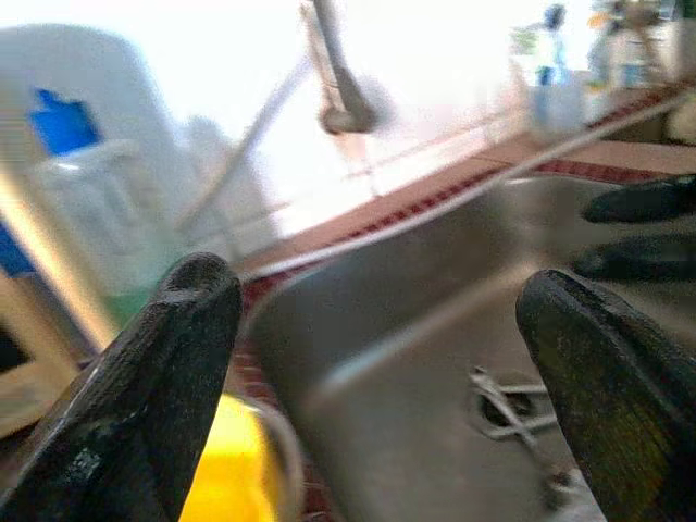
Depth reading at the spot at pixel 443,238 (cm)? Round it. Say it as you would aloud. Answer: fifty-two centimetres
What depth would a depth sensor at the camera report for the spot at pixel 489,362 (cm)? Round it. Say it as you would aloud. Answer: forty-eight centimetres
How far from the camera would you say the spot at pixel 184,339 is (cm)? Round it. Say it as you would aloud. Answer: seven centimetres
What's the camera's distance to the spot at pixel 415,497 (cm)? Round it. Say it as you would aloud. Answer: thirty-seven centimetres
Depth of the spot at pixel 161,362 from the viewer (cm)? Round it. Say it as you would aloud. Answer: seven centimetres
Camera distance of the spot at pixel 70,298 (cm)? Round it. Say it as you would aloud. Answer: twenty-eight centimetres
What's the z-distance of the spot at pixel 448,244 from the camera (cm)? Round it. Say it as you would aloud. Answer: fifty-two centimetres
